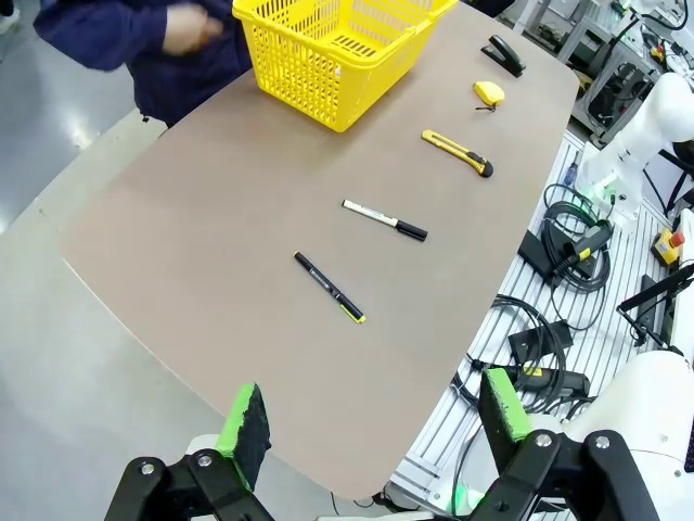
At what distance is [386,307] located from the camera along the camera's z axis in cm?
53.8

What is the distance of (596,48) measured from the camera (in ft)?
6.585

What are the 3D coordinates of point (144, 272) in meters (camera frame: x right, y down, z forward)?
(-0.280, 0.013, 0.502)

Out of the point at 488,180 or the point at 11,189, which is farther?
the point at 11,189

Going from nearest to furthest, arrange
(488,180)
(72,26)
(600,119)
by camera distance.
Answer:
(72,26) → (488,180) → (600,119)

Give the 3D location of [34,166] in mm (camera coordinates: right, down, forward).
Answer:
(-1568, -491, 1495)

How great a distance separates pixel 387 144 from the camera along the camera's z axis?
0.657 metres

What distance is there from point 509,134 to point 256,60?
0.510 m

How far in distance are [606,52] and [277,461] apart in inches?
113.95

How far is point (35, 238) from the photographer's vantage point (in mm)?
1358

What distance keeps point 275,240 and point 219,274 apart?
3.68 inches

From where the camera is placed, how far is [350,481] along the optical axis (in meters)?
0.436

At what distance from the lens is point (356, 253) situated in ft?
1.850

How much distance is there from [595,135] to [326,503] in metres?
2.481

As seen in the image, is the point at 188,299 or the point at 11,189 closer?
the point at 188,299

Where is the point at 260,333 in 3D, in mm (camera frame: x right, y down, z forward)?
(-109, 91, 497)

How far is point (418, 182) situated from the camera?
634 millimetres

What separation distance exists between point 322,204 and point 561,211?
0.623 meters

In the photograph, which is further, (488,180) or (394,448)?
(488,180)

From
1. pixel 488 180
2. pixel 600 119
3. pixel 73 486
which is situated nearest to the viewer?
pixel 488 180

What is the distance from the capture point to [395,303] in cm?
54.3

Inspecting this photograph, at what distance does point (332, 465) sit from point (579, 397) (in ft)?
1.700

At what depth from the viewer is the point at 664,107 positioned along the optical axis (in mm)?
606
